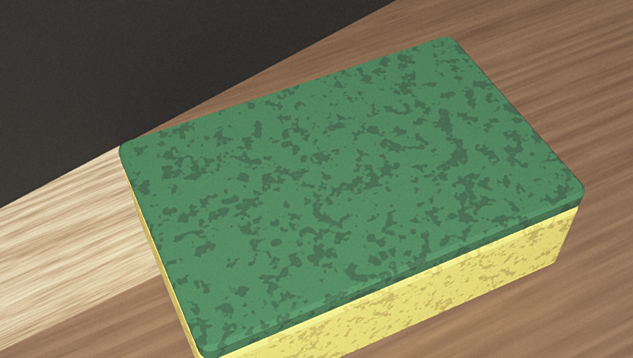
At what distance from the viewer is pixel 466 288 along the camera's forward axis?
20.4 cm

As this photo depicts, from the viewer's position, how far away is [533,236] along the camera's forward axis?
7.82 inches

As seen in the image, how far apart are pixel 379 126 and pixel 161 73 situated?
0.249 feet

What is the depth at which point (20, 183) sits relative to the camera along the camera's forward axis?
0.764 feet

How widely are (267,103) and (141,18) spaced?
4.6 cm

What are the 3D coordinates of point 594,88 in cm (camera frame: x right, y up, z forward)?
(9.6, 3.1, 26.6)

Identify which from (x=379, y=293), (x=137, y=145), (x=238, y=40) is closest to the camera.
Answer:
(x=379, y=293)

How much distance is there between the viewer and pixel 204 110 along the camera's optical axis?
0.260 m

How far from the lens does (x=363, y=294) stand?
18.0cm

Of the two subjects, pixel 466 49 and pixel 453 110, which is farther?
pixel 466 49

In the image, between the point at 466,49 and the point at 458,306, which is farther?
the point at 466,49

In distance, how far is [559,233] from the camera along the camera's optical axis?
0.205 meters

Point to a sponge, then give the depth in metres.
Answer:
(348, 206), 0.192 metres

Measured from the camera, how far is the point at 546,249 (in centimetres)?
20.9

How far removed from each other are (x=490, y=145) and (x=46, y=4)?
122 millimetres

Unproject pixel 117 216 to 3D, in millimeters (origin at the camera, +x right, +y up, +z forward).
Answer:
(-60, -11, 232)

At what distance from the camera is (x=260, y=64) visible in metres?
0.269
